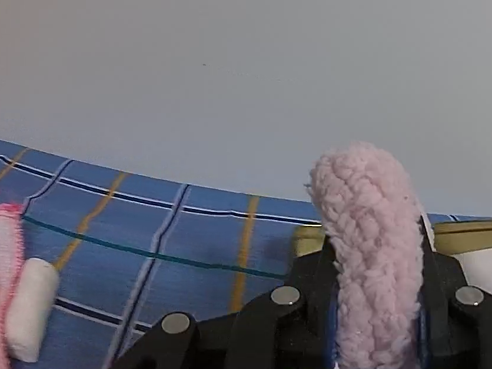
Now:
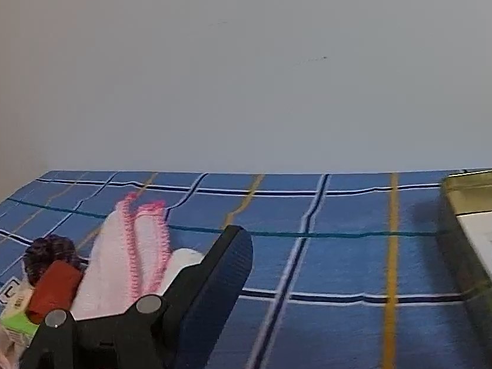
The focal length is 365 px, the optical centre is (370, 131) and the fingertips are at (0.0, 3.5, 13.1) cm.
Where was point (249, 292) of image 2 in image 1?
[97, 314]
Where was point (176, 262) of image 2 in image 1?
[28, 274]
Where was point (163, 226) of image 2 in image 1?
[19, 231]
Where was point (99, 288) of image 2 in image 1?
out of view
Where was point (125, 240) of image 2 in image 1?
out of view
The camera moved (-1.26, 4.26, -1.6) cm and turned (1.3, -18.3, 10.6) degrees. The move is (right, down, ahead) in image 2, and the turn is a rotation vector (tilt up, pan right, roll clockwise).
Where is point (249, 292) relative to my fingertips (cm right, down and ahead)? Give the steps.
Match in image 1: (97, 314)
Lens distortion: too large to triangulate
Depth by eye ≈ 23.5 cm
Right of the camera ≈ -8.7 cm
Down from the camera ≈ 11.6 cm
From the fingertips = (right, down, depth) - fingertips = (-8.7, 11.6, 23.5) - (0.0, 3.5, 13.1) = (-8.7, 8.1, 10.4) cm
Would closing now pinch that exact spot? no
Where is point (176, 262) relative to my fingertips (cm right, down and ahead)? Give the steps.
Match in image 1: (28, 274)
Lens distortion: too large to triangulate
Depth by eye ≈ 22.3 cm
Right of the camera ≈ -13.9 cm
Down from the camera ≈ 9.4 cm
From the fingertips = (right, down, depth) - fingertips = (-13.9, 9.4, 22.3) - (0.0, 3.5, 13.1) = (-13.9, 5.9, 9.2) cm
Would closing now pinch that exact spot? no
